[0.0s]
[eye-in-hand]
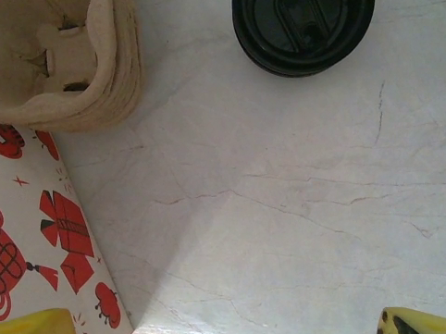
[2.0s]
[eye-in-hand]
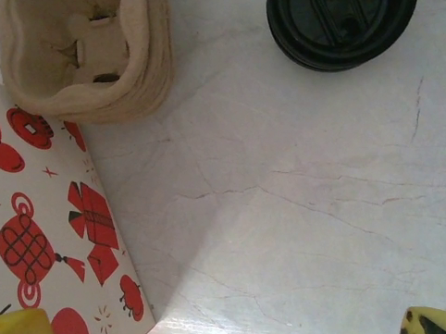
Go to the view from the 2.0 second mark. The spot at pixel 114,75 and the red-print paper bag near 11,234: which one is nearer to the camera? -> The red-print paper bag near 11,234.
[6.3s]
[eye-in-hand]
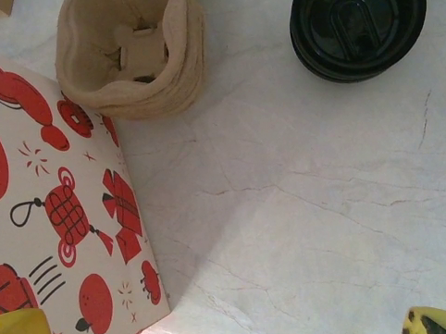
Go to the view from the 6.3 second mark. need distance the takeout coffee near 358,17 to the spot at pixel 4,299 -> 0.286 m.
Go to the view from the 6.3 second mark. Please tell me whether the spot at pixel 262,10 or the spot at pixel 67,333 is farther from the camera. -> The spot at pixel 262,10.
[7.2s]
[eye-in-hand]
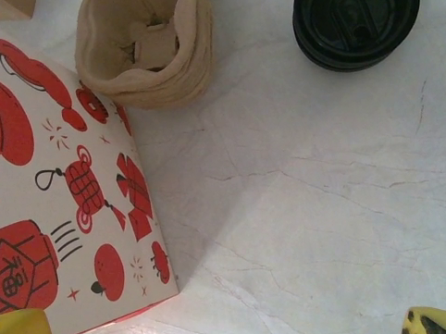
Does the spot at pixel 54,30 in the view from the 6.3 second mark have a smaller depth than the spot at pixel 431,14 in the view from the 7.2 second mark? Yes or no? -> No.
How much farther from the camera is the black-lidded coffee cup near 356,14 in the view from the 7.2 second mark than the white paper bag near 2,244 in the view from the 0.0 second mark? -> 0.098 m.
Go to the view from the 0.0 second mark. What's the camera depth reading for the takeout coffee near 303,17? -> 0.255 m.
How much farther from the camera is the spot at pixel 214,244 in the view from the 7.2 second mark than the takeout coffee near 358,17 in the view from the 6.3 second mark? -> 0.053 m.
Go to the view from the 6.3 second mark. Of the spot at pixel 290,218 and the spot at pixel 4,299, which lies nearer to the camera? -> The spot at pixel 4,299.
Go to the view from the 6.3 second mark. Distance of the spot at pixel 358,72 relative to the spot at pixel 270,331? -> 0.211 m.
